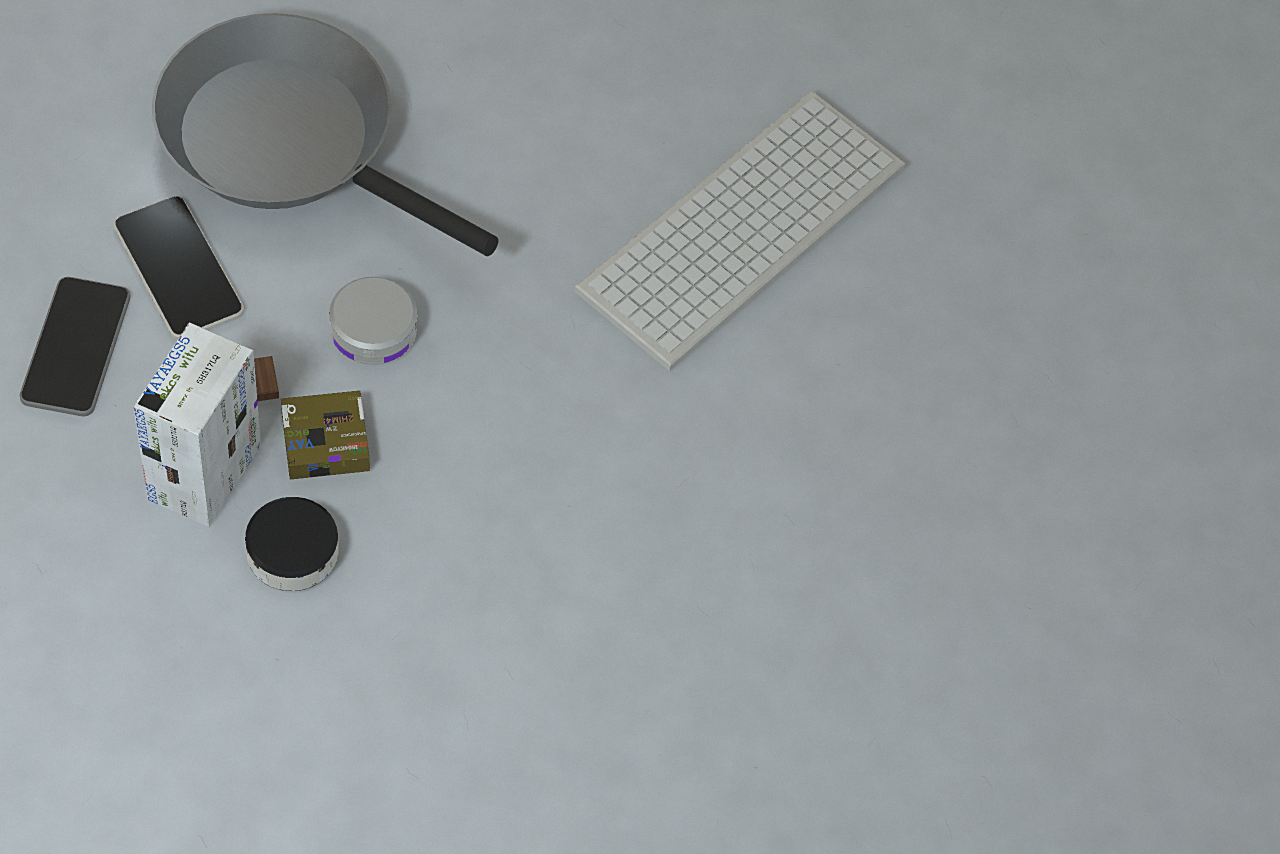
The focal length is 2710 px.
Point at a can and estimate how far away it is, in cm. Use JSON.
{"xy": [373, 320], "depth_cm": 262.1}
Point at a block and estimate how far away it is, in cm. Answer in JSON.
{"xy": [265, 379], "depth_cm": 260.2}
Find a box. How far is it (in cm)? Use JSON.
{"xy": [198, 424], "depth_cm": 239.2}
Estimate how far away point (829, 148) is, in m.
2.800
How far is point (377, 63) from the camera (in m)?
2.772
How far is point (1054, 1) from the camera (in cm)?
294.5
